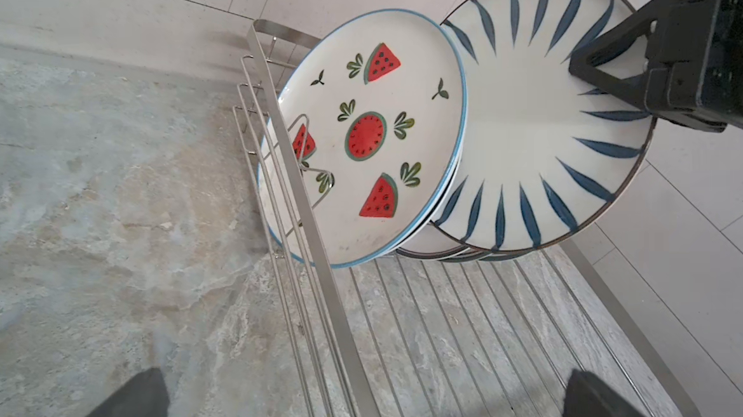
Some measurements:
Prompt: The blue-striped plate at (520, 139) left of the gripper? Reply YES or NO.
Response: NO

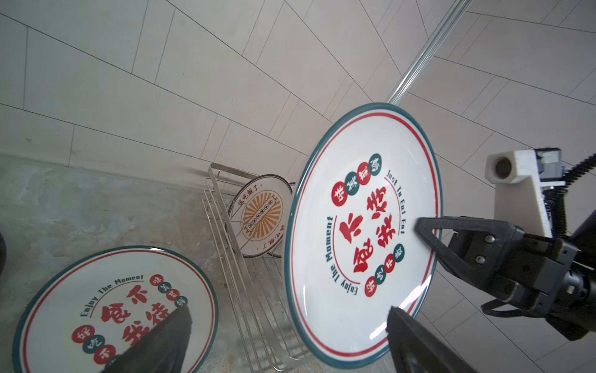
Prompt: The held plate at (363, 232) left of the gripper? Reply YES or NO.
Response: NO

